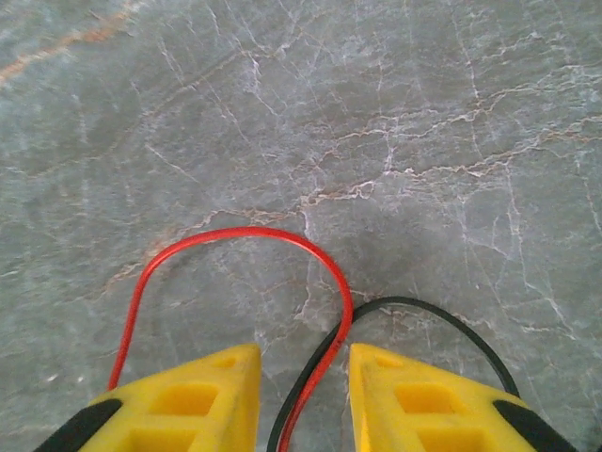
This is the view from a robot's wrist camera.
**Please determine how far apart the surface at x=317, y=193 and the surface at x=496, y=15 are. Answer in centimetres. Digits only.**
8.7

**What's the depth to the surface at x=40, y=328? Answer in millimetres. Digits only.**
156

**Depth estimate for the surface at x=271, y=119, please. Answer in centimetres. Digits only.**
14.0

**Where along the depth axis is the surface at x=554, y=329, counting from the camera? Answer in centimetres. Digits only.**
11.8

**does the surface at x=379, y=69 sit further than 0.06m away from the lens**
Yes.

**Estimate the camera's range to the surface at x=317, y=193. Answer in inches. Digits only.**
5.3

